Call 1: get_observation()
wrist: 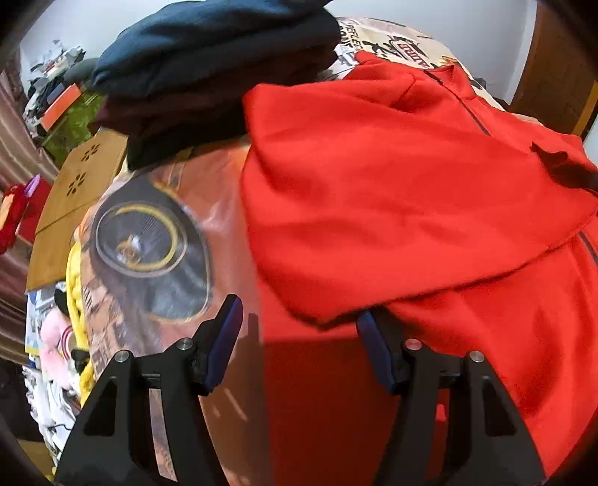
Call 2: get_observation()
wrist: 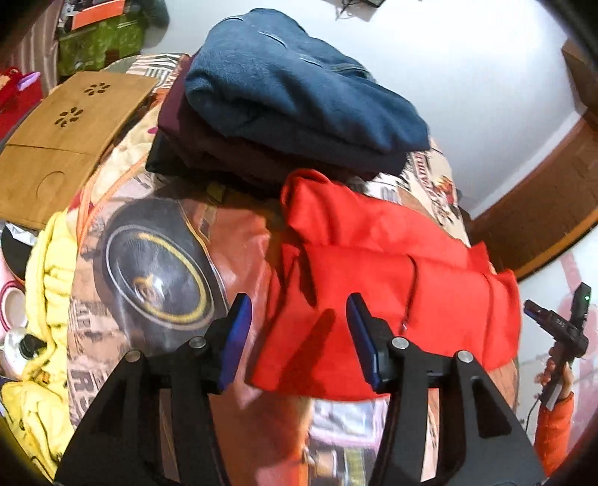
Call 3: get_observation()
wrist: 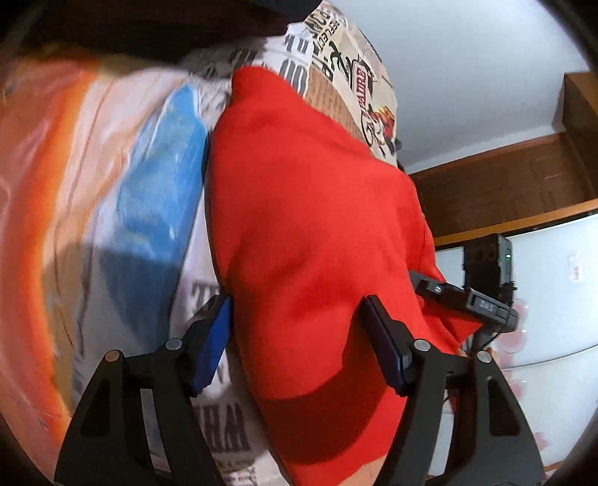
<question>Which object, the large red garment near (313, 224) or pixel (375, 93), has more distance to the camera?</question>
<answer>pixel (375, 93)</answer>
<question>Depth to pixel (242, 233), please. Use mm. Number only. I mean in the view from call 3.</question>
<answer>106</answer>
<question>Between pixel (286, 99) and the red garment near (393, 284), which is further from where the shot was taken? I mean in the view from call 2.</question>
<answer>red garment near (393, 284)</answer>
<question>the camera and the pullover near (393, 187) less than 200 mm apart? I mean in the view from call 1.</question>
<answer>Yes.</answer>
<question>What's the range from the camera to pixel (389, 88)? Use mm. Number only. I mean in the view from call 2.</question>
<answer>1111</answer>
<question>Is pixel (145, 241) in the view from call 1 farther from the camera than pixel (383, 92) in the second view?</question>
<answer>No.</answer>
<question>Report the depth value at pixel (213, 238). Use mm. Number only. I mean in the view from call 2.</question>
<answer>211</answer>
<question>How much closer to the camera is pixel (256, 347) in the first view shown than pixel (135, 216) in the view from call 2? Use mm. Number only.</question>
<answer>29</answer>
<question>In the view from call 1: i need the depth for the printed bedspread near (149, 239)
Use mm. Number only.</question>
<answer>162</answer>
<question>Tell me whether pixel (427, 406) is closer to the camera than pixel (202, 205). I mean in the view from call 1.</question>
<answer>Yes.</answer>
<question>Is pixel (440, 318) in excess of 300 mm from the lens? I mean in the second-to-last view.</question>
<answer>No.</answer>
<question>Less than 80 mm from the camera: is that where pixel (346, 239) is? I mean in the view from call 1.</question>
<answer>No.</answer>
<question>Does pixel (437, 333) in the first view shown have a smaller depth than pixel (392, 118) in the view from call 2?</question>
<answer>Yes.</answer>
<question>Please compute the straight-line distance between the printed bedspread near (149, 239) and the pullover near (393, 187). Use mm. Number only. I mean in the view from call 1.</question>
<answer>189</answer>
